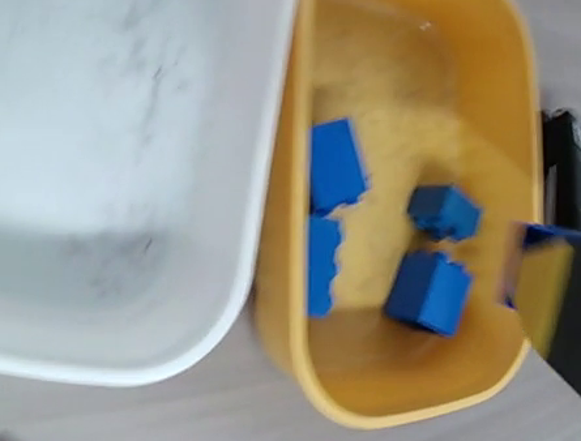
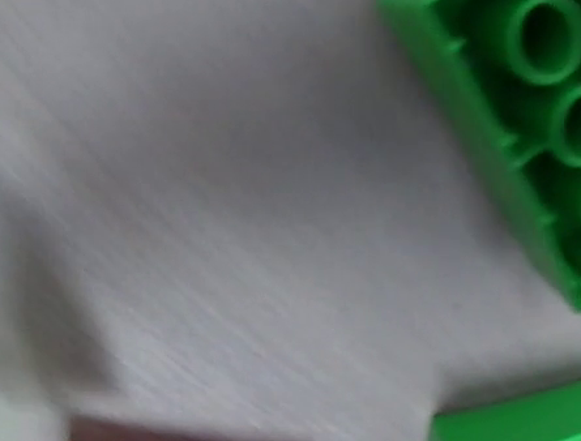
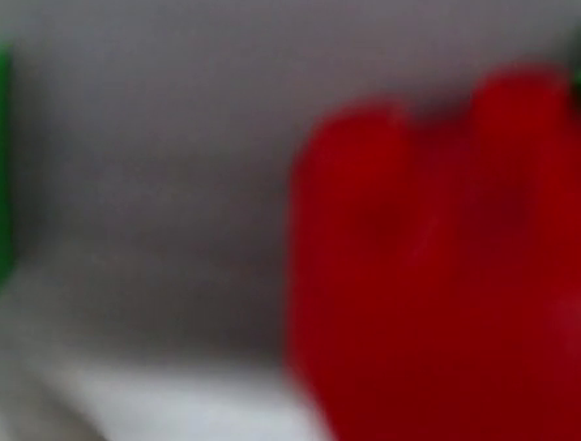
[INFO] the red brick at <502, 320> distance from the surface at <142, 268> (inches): 1.8
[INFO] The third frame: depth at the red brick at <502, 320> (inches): 1.4
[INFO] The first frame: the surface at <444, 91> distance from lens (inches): 13.8
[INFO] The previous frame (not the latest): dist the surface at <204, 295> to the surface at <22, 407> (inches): 2.0
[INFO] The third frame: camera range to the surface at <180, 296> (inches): 2.7
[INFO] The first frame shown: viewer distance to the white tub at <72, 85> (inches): 9.2
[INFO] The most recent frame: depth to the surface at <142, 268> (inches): 2.6
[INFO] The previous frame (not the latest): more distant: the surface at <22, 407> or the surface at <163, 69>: surface at <22, 407>
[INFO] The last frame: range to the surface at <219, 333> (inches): 2.8
